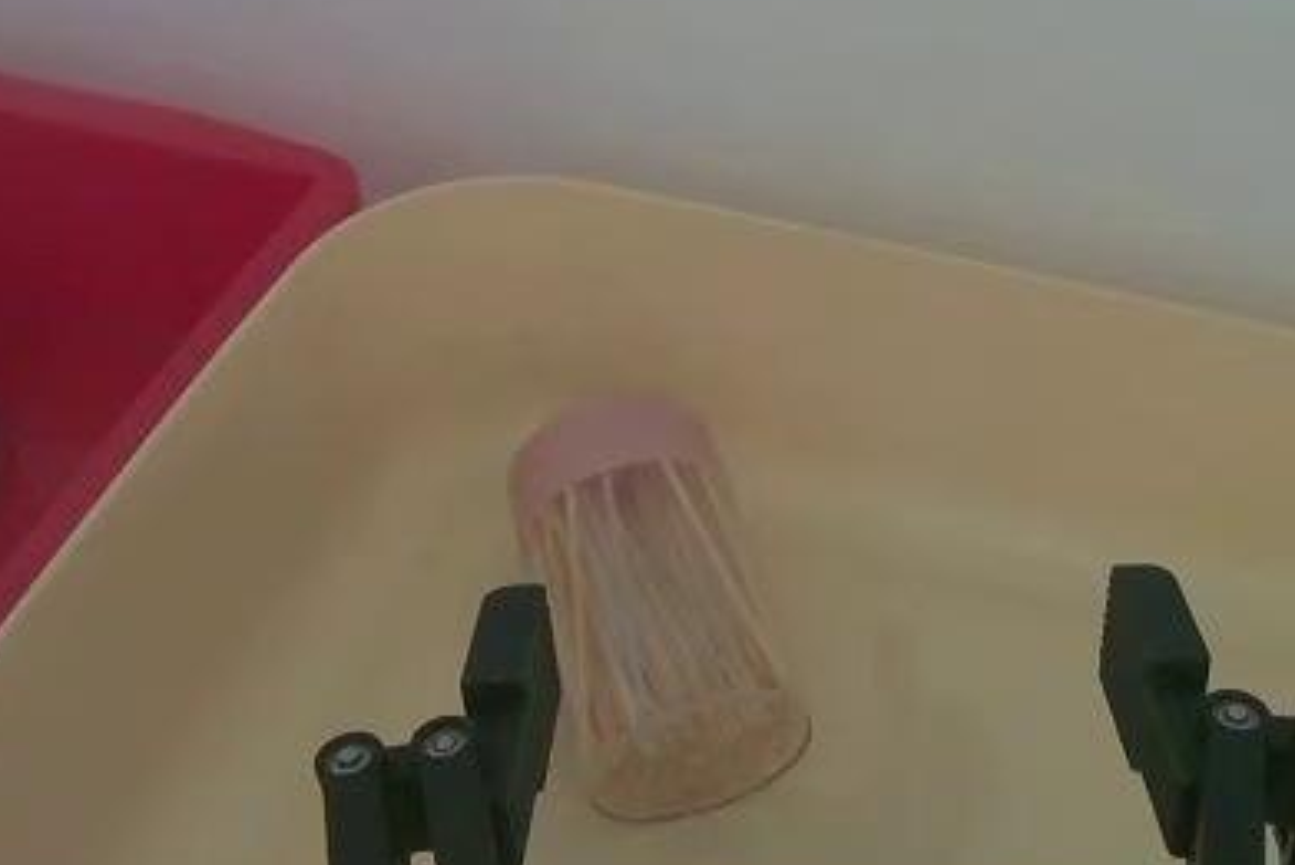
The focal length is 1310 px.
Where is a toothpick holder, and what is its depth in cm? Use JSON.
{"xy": [657, 621], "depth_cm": 26.3}
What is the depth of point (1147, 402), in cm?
31.1
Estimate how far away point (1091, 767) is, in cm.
29.8
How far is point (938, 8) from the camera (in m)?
0.301
